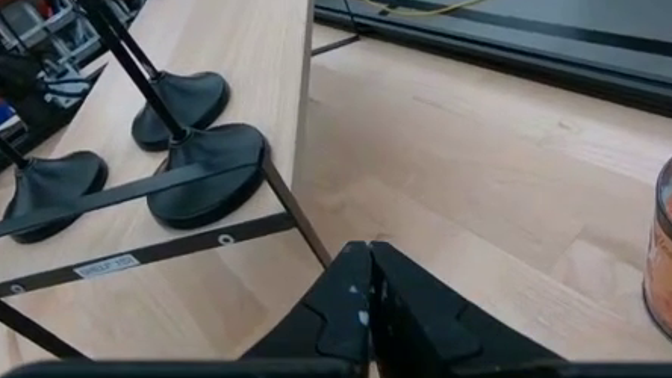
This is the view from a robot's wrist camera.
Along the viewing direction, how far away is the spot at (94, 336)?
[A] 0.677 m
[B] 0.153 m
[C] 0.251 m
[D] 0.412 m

D

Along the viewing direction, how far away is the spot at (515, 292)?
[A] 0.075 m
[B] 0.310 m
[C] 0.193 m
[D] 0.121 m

B

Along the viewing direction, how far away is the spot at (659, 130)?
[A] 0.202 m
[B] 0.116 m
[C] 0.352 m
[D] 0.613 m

C

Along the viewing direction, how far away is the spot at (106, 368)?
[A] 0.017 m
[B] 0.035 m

B

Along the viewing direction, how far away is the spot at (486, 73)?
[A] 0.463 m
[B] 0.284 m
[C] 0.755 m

A

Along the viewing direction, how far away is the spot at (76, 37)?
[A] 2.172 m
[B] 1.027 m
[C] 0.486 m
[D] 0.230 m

A

